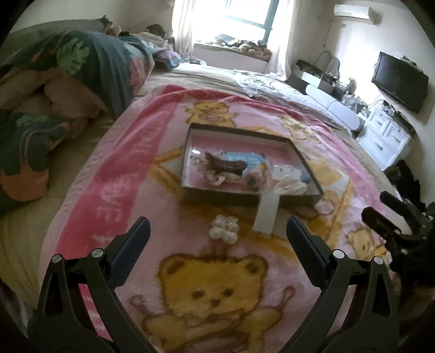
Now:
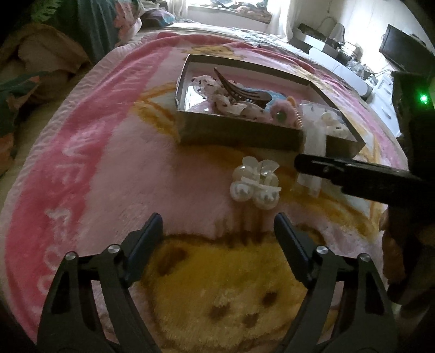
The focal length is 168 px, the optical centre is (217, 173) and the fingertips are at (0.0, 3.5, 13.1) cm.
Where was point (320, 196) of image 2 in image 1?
[271, 237]
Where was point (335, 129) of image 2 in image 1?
[294, 187]
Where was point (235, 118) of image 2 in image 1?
[215, 190]
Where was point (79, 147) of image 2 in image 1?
[114, 196]
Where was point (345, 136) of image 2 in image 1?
[301, 192]
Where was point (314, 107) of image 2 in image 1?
[283, 168]
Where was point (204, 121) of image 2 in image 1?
[196, 192]
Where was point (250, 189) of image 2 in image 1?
[220, 233]
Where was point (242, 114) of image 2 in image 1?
[222, 183]
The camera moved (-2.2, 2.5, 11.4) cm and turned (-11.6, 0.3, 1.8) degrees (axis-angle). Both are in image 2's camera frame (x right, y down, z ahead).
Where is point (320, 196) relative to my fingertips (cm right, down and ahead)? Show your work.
In image 1: (271, 237)
Lens distortion: too large to triangulate
Depth: about 16.0 cm
Right of the camera: about 11.5 cm
Down from the camera: about 2.6 cm
From the fingertips = (right, down, depth) - fingertips = (11.5, 2.6, 16.0) - (0.0, 3.5, 13.1) = (11.5, -0.9, 2.9) cm
Would the fingertips close on that exact spot? no
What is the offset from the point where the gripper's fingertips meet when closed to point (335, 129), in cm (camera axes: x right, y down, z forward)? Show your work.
In image 1: (294, 187)
Lens distortion: too large to triangulate
Depth: about 19.1 cm
Right of the camera: about 17.1 cm
Down from the camera: about -6.3 cm
From the fingertips = (right, down, depth) - fingertips = (17.1, -6.3, 19.1) - (0.0, 3.5, 13.1) = (17.1, -9.8, 6.0) cm
Would the fingertips close on that exact spot? no
